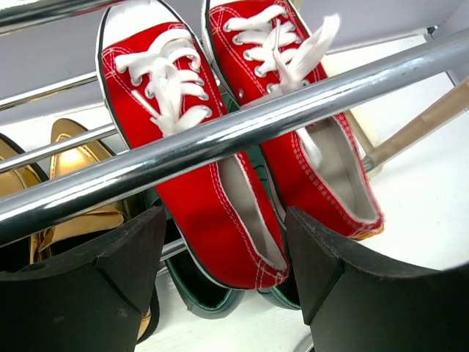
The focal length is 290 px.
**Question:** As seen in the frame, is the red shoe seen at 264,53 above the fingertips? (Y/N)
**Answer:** Y

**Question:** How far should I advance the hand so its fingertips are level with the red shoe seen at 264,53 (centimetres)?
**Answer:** about 12.4 centimetres

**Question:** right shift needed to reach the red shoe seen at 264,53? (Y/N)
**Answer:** Y

